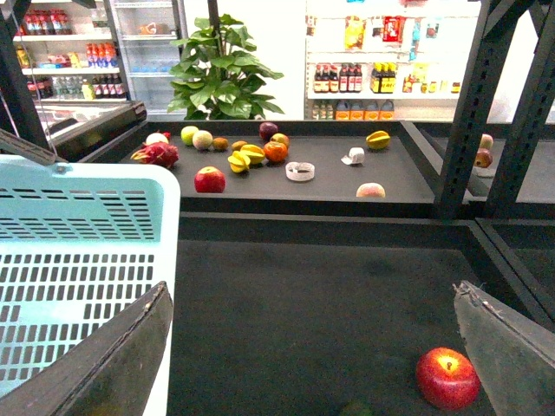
1. How far away does the dark table at x=329, y=295 sit from the point where this was shot? Tell me briefly.
About 68.7cm from the camera.
2. Figure out the depth difference between the spot at x=528, y=87 and the closer spot at x=110, y=255
Tell me briefly.
Estimated 21.0cm.
3. farther from camera: the spot at x=108, y=373 than the spot at x=376, y=315?
nope
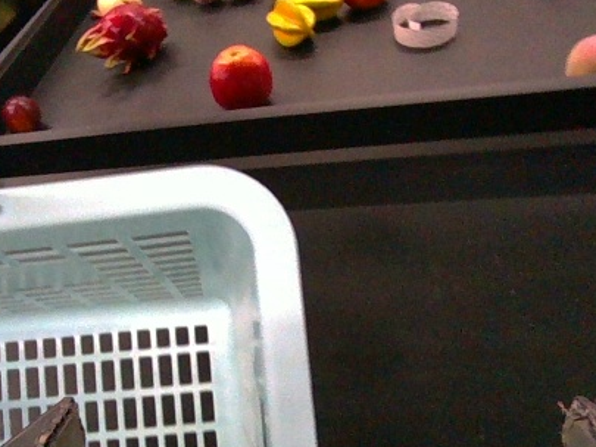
4. How far away does the red apple at x=242, y=75 sit from the point where this was shot? Tell me briefly.
About 88.3cm from the camera.
5. Figure out the depth difference between the dragon fruit at x=125, y=31 and the closer spot at x=167, y=174
Tell me briefly.
Estimated 80.2cm.
6. farther from camera: the spot at x=66, y=221 than the spot at x=59, y=284?
nope
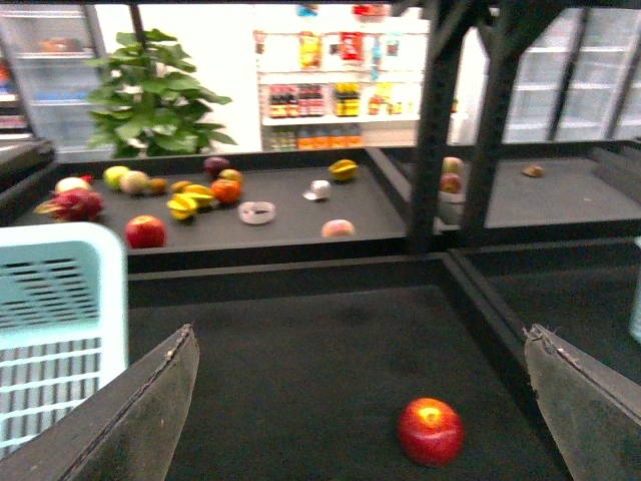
7. How far away does the red apple at x=431, y=432 sit from the point where this was shot? Tell me briefly.
About 49.5cm from the camera.
8. Figure out the depth difference between the spot at x=39, y=178 and the closer spot at x=102, y=393
Tell me briefly.
Estimated 118.3cm.
9. farther from camera: the spot at x=219, y=187 than the spot at x=170, y=327?
yep
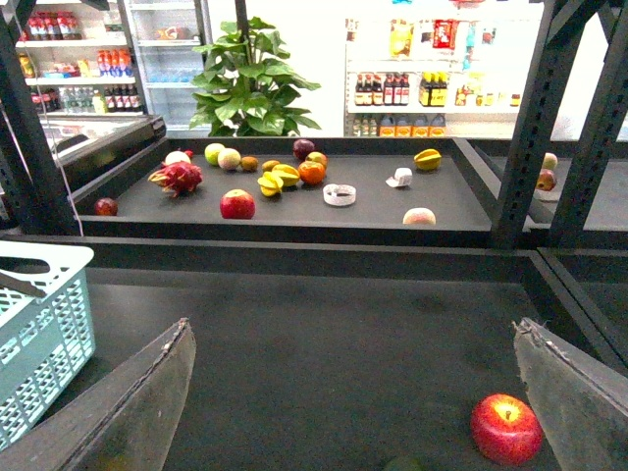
10. How far away does the spot at x=28, y=379 sit from the point where this was shot? Tell me briefly.
About 51.9cm from the camera.
11. Figure out the depth difference between the spot at x=496, y=262 and the closer spot at x=470, y=367
Tell me briefly.
Estimated 16.1cm.
12. farther from camera: the spot at x=357, y=352 than the red apple at x=505, y=429?
yep
